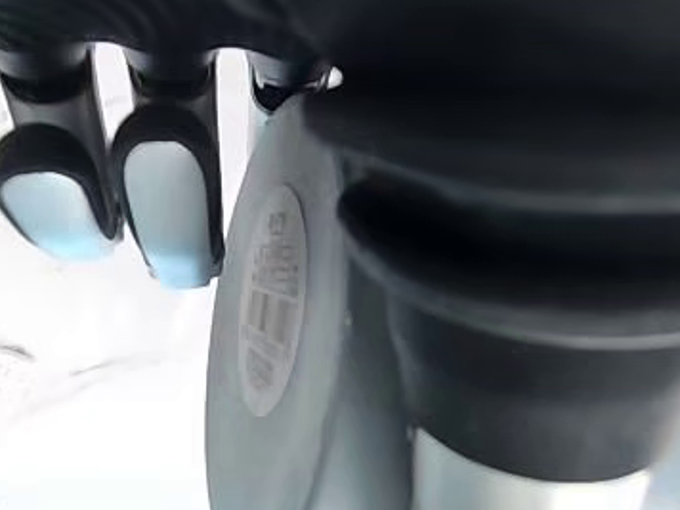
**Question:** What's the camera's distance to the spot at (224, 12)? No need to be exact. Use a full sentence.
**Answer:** In this image, the depth of the spot at (224, 12) is roughly 75 mm.

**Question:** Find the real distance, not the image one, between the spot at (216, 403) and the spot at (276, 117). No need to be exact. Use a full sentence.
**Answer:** The distance of the spot at (216, 403) from the spot at (276, 117) is about 60 mm.

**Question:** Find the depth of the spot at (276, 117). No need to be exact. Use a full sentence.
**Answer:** Looking through the camera, the spot at (276, 117) is about 113 mm away.

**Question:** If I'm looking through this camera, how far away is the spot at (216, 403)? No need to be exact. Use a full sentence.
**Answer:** From the look of it, the spot at (216, 403) is 120 mm from the camera.

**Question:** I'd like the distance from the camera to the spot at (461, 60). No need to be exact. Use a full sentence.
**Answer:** The picture puts the spot at (461, 60) at a depth of 55 mm.

